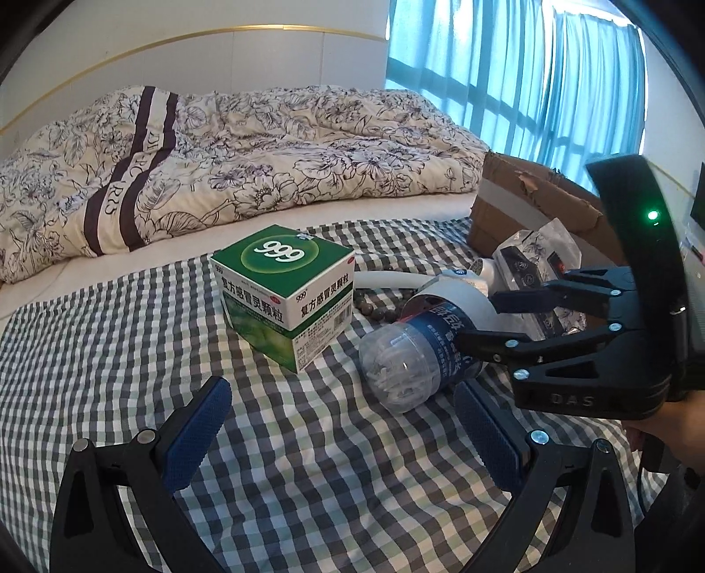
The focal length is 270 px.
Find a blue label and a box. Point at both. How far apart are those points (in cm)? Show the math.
Blue label: pixel (439, 325), depth ≈ 16.9 cm
Box: pixel (285, 283), depth ≈ 16.5 cm
Gap across the image ≈ 10.2 cm
Depth gap = 16.9 − 16.5 = 0.4 cm
Straight-line distance = √(gap across the image² + depth gap²) = √(10.2² + 0.4²) = 10.2 cm
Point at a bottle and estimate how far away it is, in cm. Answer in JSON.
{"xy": [410, 359], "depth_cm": 16.1}
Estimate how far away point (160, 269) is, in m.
0.293
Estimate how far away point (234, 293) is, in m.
0.191
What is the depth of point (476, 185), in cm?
55.5
